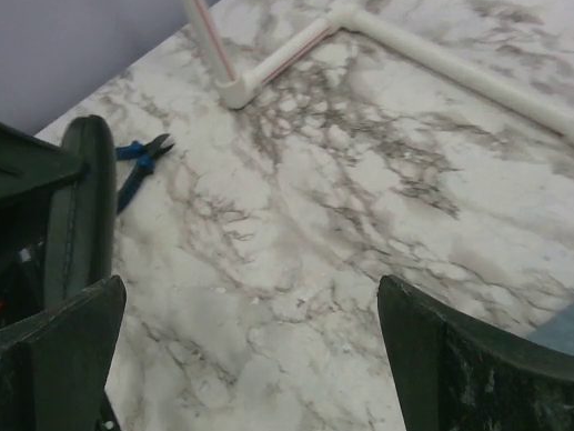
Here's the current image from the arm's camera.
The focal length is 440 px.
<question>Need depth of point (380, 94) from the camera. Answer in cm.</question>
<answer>It's roughly 53.1 cm from the lens.</answer>
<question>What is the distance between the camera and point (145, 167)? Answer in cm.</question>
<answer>About 55.2 cm from the camera.</answer>
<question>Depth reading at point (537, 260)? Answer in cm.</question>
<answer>Somewhere near 38.5 cm.</answer>
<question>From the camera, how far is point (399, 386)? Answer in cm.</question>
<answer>12.6 cm from the camera.</answer>
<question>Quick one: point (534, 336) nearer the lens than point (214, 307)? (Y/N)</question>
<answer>Y</answer>
